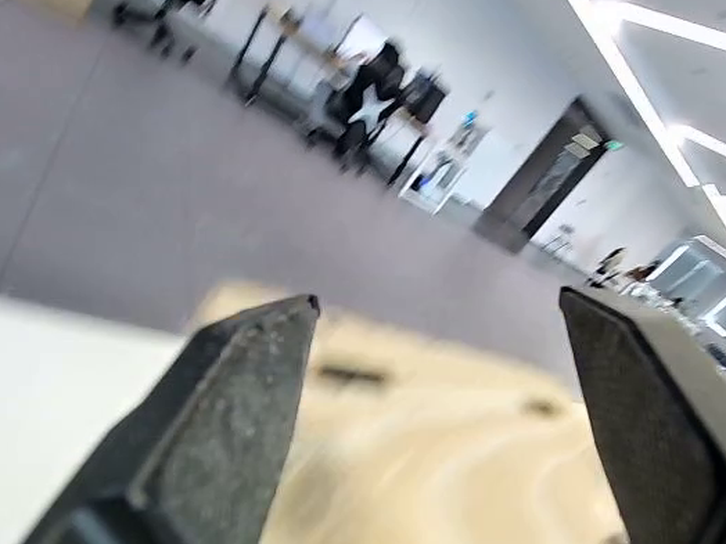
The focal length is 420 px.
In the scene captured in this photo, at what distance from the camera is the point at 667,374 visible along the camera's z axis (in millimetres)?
54

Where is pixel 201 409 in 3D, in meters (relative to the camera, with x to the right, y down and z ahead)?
(-0.021, 0.018, 0.058)

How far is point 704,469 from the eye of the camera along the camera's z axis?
0.151 ft

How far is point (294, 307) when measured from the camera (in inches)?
3.58

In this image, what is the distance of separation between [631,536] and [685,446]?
2.4 cm

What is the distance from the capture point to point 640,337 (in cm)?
6.1

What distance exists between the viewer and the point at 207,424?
0.059 meters

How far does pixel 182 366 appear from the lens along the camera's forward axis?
0.216 feet

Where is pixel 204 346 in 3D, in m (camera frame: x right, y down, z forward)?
(-0.024, 0.012, 0.069)

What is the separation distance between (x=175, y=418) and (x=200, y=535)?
0.016 m

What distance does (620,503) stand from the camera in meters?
0.066

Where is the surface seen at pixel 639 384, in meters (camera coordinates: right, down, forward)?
(0.042, 0.017, 0.059)

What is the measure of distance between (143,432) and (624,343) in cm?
7.1

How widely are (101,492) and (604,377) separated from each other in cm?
7.5

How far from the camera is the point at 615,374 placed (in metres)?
0.066

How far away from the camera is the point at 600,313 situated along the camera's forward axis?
0.072m
